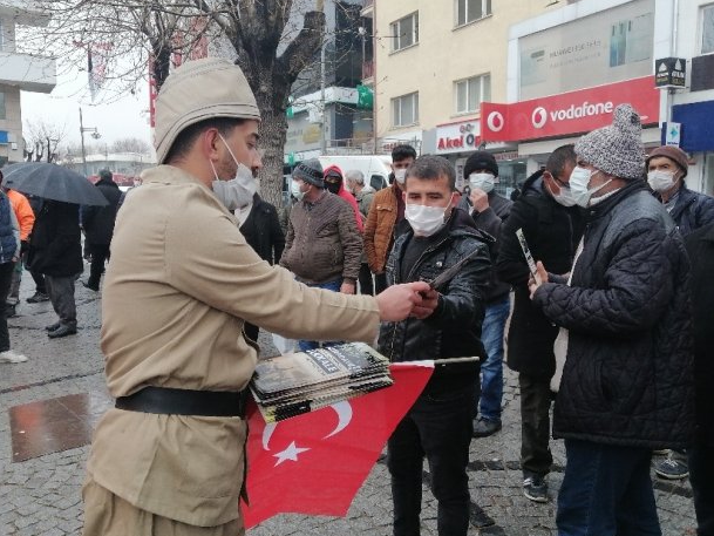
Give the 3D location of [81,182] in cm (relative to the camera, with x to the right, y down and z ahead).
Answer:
(-349, -108, 837)

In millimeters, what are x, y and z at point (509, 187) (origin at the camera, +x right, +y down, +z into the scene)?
(5053, -2675, 21993)

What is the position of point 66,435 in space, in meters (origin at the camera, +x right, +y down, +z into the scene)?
(-2.28, 1.31, 5.10)

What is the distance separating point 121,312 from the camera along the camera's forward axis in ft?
5.68

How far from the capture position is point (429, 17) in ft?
83.1

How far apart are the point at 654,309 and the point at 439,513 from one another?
131 centimetres

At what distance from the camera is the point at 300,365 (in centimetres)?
211

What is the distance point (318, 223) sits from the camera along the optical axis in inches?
231

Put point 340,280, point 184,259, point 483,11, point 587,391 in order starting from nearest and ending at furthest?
point 184,259 → point 587,391 → point 340,280 → point 483,11

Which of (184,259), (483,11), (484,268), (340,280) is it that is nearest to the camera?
(184,259)

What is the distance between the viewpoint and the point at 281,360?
7.13 feet

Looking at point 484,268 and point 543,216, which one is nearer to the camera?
point 484,268

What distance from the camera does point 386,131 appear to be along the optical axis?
92.0 ft

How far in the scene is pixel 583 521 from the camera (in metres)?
2.43

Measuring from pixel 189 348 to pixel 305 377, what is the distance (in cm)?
42

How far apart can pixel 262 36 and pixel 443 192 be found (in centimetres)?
756

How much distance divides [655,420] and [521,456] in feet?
6.84

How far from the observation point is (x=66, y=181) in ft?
26.9

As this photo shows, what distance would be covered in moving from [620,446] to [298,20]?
12773mm

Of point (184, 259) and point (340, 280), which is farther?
point (340, 280)

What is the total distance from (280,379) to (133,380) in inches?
17.3

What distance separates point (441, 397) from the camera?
278cm

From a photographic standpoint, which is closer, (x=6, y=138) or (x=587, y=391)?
(x=587, y=391)
